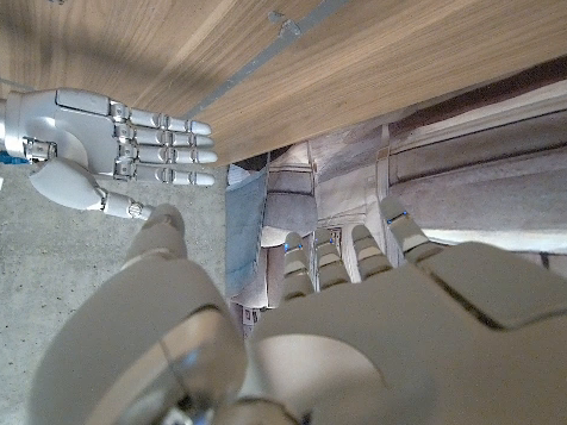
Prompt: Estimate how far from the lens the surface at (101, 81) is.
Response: ~43.5 centimetres

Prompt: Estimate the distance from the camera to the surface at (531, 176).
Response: ~33.4 centimetres

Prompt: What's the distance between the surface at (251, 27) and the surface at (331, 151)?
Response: ~34.3 centimetres

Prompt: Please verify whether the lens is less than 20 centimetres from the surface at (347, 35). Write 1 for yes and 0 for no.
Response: 0

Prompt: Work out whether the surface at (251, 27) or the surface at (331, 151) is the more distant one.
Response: the surface at (331, 151)

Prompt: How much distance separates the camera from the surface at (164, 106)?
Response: ~50.9 centimetres

